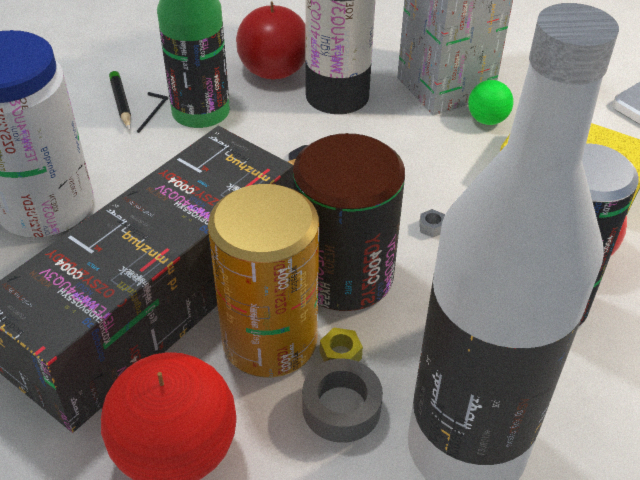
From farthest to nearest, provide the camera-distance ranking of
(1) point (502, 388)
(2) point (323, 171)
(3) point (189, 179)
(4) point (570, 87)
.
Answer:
(3) point (189, 179), (2) point (323, 171), (1) point (502, 388), (4) point (570, 87)

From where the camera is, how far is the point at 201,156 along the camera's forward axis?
0.60 m

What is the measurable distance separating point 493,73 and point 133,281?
1.337 feet

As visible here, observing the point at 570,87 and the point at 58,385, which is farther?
the point at 58,385

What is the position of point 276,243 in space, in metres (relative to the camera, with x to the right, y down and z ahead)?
(-0.025, 0.002, 0.479)

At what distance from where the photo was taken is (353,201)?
0.52 meters

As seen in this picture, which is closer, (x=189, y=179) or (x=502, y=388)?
(x=502, y=388)

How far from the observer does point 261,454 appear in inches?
20.50

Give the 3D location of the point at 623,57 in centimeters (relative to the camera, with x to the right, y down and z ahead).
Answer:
(30.4, -18.3, 83.3)

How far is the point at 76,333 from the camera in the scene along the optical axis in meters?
0.49

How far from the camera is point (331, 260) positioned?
0.56 meters

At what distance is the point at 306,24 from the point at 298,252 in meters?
0.31

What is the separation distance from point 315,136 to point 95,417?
0.32m

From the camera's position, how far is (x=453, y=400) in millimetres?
441

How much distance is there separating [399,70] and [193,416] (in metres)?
0.45

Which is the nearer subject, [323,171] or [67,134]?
[323,171]

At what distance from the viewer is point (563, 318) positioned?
0.38m

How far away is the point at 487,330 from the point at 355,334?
18.9cm

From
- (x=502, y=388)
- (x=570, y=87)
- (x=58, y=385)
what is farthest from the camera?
(x=58, y=385)

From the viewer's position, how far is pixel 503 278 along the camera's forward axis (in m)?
0.37

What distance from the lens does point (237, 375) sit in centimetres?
56.2

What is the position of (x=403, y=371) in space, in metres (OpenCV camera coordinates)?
(0.057, 0.089, 0.566)

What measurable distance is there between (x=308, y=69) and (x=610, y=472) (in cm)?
42.4
